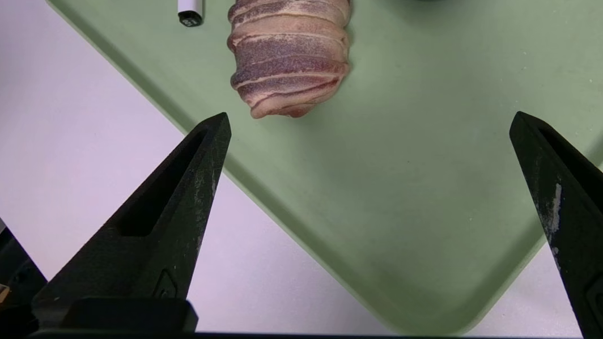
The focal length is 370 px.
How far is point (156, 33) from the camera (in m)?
0.257
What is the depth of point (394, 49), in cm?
21.7
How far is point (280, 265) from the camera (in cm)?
21.4
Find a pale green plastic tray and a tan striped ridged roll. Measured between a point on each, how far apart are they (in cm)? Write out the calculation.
Pale green plastic tray: pixel (383, 176), depth ≈ 20.7 cm
Tan striped ridged roll: pixel (290, 11), depth ≈ 18.7 cm
Gap in the image plane ≈ 10.0 cm
Depth gap = 20.7 - 18.7 = 2.0 cm
Total distance = √(gap in the image plane² + depth gap²) = √(10.0² + 2.0²) = 10.2 cm
